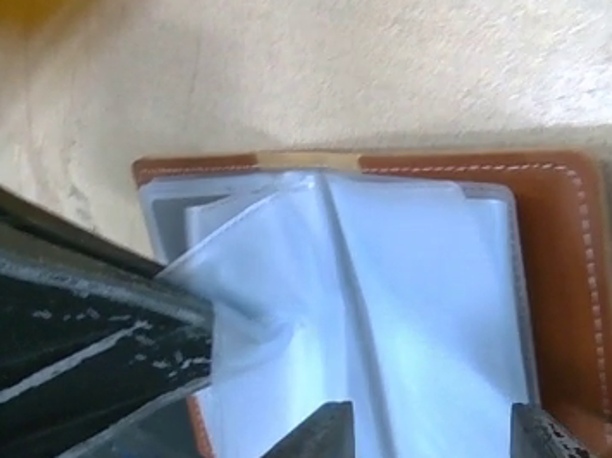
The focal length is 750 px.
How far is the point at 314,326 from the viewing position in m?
0.19

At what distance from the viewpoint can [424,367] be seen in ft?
0.56

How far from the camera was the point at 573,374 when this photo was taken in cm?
14.8

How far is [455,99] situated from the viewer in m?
0.16

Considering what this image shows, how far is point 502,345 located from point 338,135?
6.5cm

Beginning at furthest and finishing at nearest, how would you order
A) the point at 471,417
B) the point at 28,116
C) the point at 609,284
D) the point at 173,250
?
the point at 28,116 → the point at 173,250 → the point at 471,417 → the point at 609,284

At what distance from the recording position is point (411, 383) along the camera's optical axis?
0.18 meters

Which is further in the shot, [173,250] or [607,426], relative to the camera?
[173,250]

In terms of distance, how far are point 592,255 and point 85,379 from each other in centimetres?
11.4

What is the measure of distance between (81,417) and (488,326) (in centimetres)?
9.5

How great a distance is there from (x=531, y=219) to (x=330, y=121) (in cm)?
6.1

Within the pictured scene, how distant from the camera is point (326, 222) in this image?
0.18m

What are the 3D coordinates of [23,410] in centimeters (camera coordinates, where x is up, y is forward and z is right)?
(-3.9, 16.9, -6.0)

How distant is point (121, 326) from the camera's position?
17.4 centimetres

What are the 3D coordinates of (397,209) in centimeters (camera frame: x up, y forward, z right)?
(0.4, 16.3, 2.0)

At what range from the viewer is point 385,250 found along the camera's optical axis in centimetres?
17.0

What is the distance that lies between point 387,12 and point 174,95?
0.270 feet

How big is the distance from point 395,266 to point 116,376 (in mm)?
69

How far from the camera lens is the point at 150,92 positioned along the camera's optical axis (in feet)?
0.76

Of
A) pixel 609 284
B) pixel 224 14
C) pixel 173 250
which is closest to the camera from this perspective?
pixel 609 284

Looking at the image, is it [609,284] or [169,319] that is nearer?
[609,284]

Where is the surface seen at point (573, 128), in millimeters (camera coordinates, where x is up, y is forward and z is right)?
(20, 139, 51)

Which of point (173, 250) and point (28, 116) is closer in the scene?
point (173, 250)
